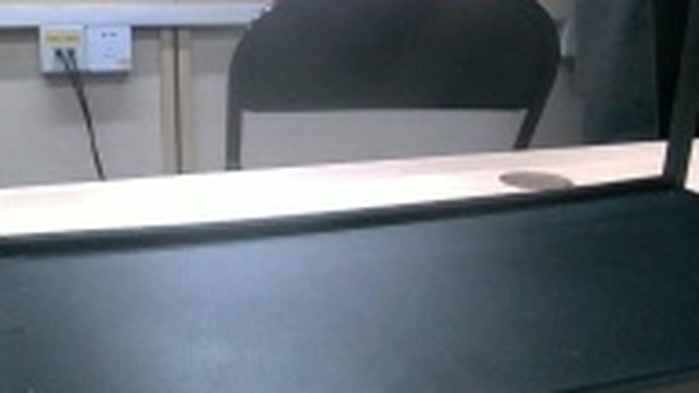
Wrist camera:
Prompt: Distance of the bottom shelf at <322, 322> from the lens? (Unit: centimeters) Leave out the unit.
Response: 28.3

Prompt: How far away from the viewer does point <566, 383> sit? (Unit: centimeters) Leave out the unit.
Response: 24.9

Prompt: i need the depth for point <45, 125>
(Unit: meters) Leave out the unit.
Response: 1.506

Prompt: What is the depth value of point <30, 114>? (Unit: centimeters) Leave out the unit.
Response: 148.8

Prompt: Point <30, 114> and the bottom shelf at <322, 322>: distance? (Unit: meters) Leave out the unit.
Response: 1.365

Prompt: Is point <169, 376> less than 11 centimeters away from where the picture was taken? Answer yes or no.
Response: No.

